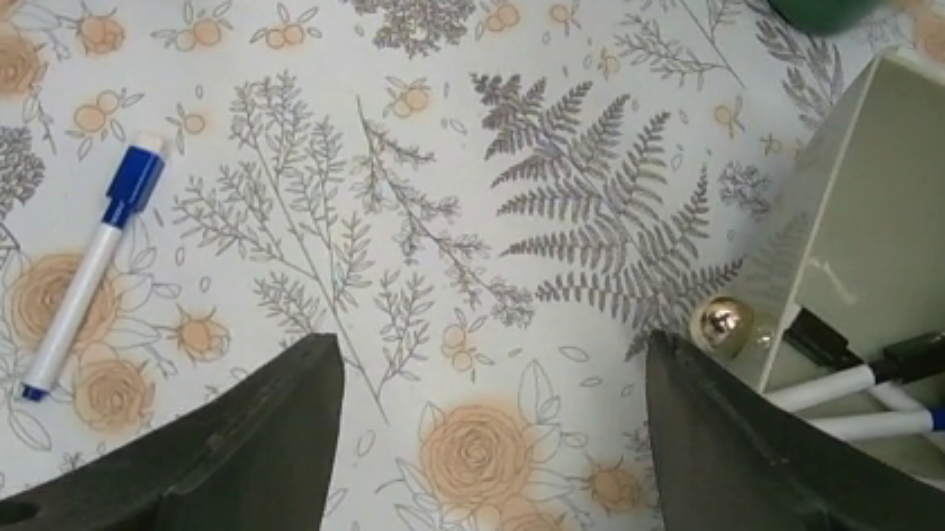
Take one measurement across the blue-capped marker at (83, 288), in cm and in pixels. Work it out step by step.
True size ≈ 11.4 cm
Edge pixels: (31, 399), (156, 135)
Size in the image = √((156 - 31)² + (399 - 135)²) = 292 px
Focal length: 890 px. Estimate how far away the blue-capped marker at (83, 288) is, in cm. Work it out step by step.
Depth = focal length × true size / size in the image = 890 × 11.4 / 292 = 34.7 cm
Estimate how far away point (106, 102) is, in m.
0.366
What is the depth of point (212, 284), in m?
0.351
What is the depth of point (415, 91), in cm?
38.6
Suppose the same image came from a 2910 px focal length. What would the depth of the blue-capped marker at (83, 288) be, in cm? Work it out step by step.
Depth = focal length × true size / size in the image = 2910 × 11.4 / 292 = 113.6 cm
